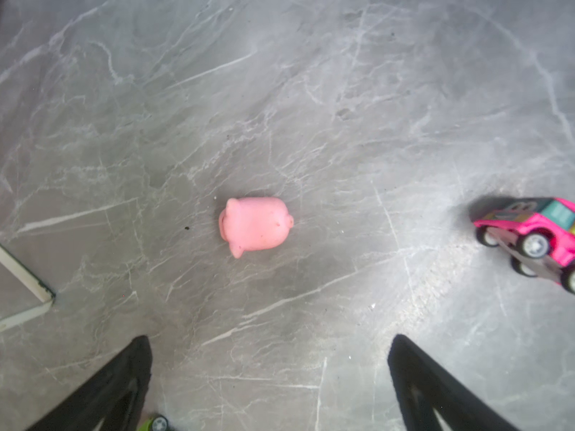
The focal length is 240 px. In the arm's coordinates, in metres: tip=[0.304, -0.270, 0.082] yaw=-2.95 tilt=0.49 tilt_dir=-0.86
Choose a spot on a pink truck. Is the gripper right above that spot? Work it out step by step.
Pink truck: pixel (556, 243)
Going straight down, the gripper lands at: (295, 288)
Error right in the image ≈ 0.117 m
Error up in the image ≈ 0.037 m
Image right, in the arm's axes = (cos(yaw), sin(yaw)) = (cos(-2.95), sin(-2.95)) = (-0.982, -0.190)
Image up, in the arm's axes = (-sin(yaw), cos(yaw)) = (0.190, -0.982)
Move = error right × image right + error up × image up = 0.117 × (-0.982, -0.190) + 0.037 × (0.190, -0.982) = (-0.108, -0.059) m
Target = tip + move = (0.304, -0.270) + (-0.108, -0.059) = (0.196, -0.329) m
Distance to move = √((-0.108)² + (-0.059)²) = 0.123 m
Lined up (within 0.02 m)? 0.123 ≥ 0.02, so no
